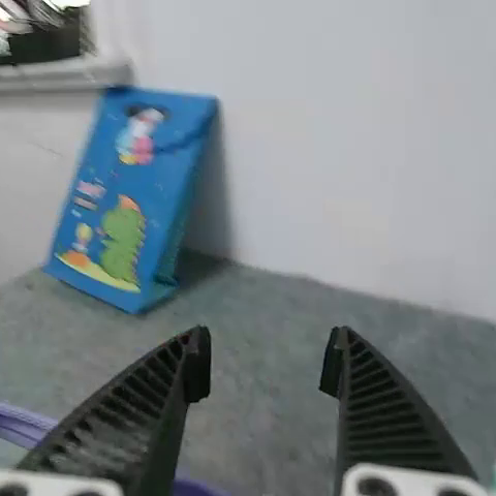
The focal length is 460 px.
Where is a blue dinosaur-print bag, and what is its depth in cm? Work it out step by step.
Position in the image: (131, 197)
Edge pixels: (103, 300), (167, 92)
Size in the image = sqrt((167 - 103)^2 + (300 - 92)^2) = 218 px
Physical size: about 26.2 cm
Distance = focal length * physical size / size in the image = 460 * 26.2 / 218 = 55.3 cm
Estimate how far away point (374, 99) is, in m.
0.43
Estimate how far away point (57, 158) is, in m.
0.77
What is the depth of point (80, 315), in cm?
54.9
